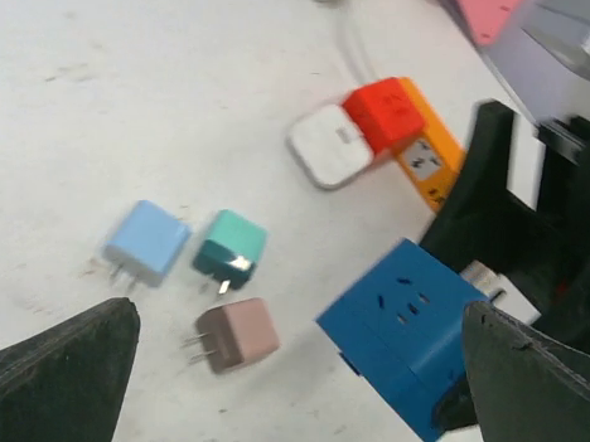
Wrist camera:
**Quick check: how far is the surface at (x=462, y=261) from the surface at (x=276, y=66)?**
0.322 meters

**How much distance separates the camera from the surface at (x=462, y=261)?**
0.284 meters

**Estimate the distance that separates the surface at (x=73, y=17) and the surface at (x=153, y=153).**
0.132 meters

